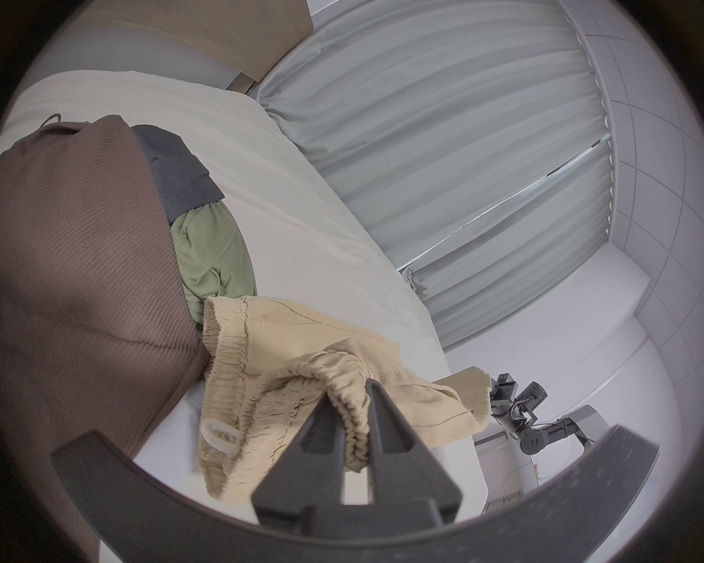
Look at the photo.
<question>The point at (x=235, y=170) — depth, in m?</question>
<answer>Close to 0.294 m.</answer>
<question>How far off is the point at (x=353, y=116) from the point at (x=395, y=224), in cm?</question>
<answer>Close to 67.0 cm.</answer>
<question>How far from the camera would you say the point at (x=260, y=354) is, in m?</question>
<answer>About 0.143 m.</answer>
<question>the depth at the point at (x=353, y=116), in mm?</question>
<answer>766 mm, roughly.</answer>
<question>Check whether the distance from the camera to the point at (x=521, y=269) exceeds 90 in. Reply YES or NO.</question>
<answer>NO</answer>
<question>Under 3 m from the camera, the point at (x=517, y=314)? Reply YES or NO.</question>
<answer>YES</answer>
